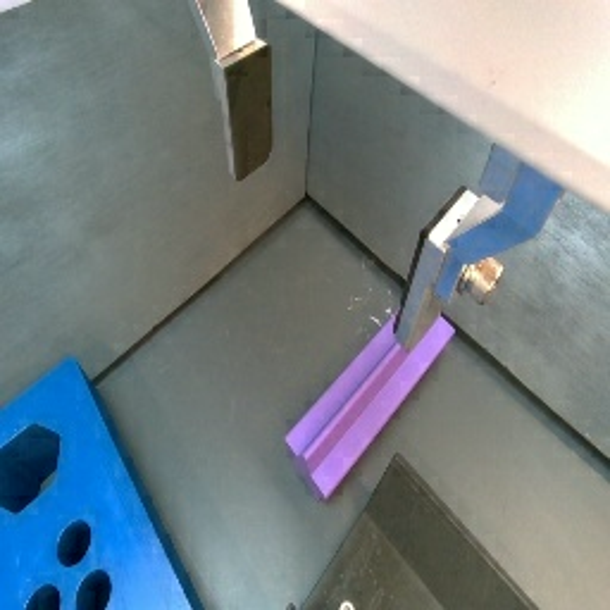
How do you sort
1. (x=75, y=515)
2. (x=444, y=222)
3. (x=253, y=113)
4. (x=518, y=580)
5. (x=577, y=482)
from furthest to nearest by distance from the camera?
1. (x=577, y=482)
2. (x=518, y=580)
3. (x=75, y=515)
4. (x=253, y=113)
5. (x=444, y=222)

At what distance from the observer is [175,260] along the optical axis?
33.5 centimetres

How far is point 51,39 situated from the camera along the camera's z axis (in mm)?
281

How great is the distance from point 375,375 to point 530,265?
14.9cm

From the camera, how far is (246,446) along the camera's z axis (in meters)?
0.29

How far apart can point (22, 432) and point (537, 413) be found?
0.38m

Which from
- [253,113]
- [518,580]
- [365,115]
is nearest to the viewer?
[253,113]

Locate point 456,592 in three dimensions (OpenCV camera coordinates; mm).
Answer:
(98, 132, 229)

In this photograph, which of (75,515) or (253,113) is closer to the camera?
(253,113)

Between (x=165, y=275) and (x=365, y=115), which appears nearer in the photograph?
(x=165, y=275)

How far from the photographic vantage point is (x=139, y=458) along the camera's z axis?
284 millimetres

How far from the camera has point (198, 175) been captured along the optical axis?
34.2 centimetres

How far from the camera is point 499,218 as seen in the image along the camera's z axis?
0.09m

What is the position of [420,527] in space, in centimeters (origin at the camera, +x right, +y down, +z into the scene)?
(7.9, 10.7, 23.9)

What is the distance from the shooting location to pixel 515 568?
0.817 ft

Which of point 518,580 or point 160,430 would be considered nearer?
point 518,580

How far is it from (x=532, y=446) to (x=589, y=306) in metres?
0.09

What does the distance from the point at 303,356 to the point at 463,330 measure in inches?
5.51

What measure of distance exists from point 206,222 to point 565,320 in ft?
1.01

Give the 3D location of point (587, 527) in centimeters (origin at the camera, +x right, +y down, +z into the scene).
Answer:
(20.4, 11.6, 26.1)

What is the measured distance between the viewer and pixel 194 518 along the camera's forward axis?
0.867 feet

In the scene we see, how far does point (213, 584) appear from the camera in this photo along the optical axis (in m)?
0.24

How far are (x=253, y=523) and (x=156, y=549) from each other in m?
0.07
